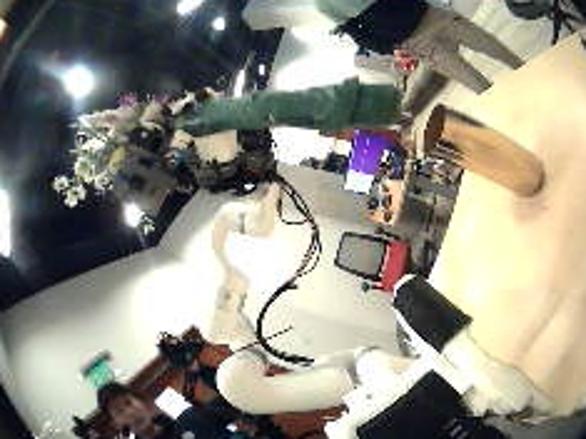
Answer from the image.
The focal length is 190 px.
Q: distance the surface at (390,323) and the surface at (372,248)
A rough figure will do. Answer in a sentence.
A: Taking depth into account, the surface at (390,323) and the surface at (372,248) are 1.0 m apart.
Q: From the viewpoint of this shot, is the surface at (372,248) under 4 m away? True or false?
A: True
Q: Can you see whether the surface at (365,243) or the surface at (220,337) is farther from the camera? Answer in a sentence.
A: Of the surface at (365,243) and the surface at (220,337), the more remote from the camera is the surface at (365,243).
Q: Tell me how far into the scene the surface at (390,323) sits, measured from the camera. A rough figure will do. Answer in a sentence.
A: The surface at (390,323) has a depth from the camera of 1.9 m.
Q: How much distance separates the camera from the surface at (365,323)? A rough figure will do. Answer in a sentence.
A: The camera depth at the surface at (365,323) is 1.9 m.
